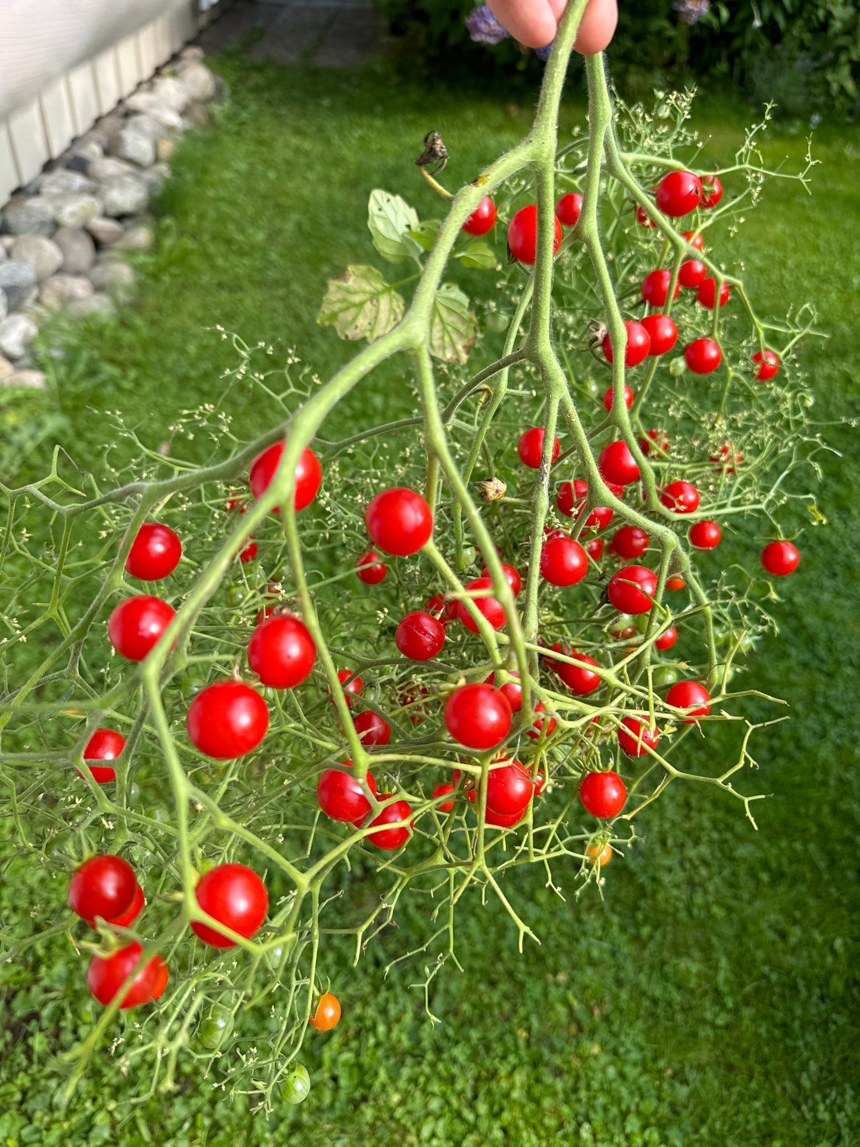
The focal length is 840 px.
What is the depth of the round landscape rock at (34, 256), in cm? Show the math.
Edge pixels: (16, 237), (56, 271)
Real size ≈ 6.7 cm
Size in the image = √((56 - 16)² + (271 - 237)²) = 52 px
Depth = focal length · real size / size in the image = 840 · 6.7 / 52 = 108.2 cm
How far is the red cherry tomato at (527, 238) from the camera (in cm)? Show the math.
Edge pixels: (532, 204), (532, 265)
Real size ≈ 2.3 cm
Size in the image = 265 - 204 = 61 px
Depth = focal length · real size / size in the image = 840 · 2.3 / 61 = 31.7 cm
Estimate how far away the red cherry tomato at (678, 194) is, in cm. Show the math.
Edge pixels: (655, 194), (702, 194)
Real size ≈ 2.1 cm
Size in the image = 702 - 655 = 47 px
Depth = focal length · real size / size in the image = 840 · 2.1 / 47 = 37.5 cm
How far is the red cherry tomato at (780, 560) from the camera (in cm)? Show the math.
Edge pixels: (760, 558), (799, 558)
Real size ≈ 2.1 cm
Size in the image = 799 - 760 = 39 px
Depth = focal length · real size / size in the image = 840 · 2.1 / 39 = 45.2 cm
